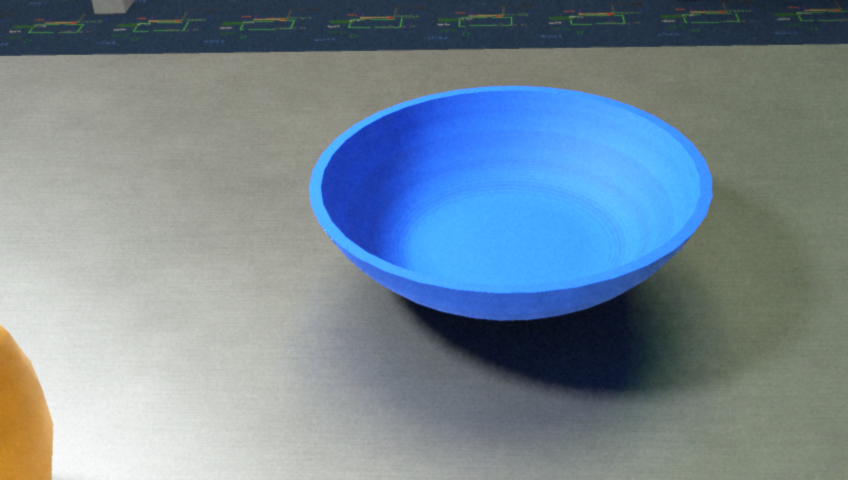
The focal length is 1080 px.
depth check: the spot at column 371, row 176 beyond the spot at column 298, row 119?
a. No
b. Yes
a
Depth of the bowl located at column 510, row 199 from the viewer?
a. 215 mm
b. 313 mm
b
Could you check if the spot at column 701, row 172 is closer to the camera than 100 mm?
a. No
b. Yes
a
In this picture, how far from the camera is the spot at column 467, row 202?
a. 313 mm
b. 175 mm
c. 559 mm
a
